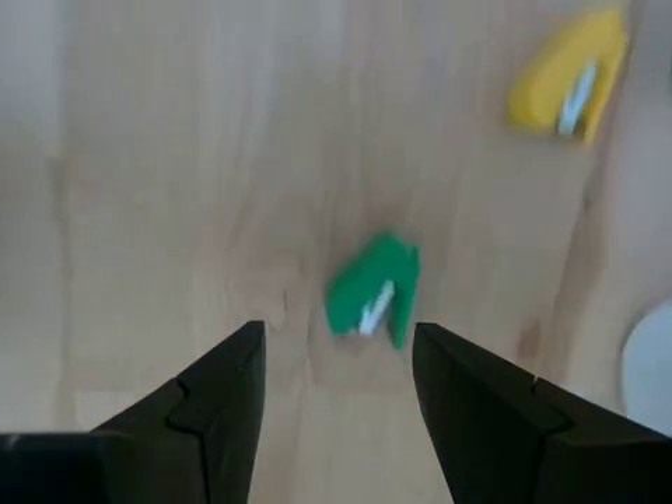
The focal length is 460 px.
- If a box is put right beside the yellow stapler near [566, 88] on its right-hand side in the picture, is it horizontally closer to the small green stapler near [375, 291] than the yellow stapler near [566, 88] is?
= no
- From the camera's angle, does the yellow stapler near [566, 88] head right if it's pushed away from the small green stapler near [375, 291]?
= yes
